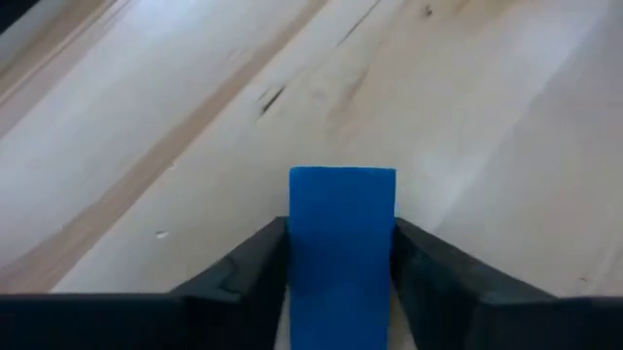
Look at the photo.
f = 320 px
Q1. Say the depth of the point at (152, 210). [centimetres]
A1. 10.8

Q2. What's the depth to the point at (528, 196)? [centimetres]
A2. 10.6

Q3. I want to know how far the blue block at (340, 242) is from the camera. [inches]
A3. 3.5

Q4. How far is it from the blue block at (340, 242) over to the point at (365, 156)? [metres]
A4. 0.035

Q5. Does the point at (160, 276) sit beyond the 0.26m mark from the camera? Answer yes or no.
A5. No

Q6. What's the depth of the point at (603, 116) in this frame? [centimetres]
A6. 11.2

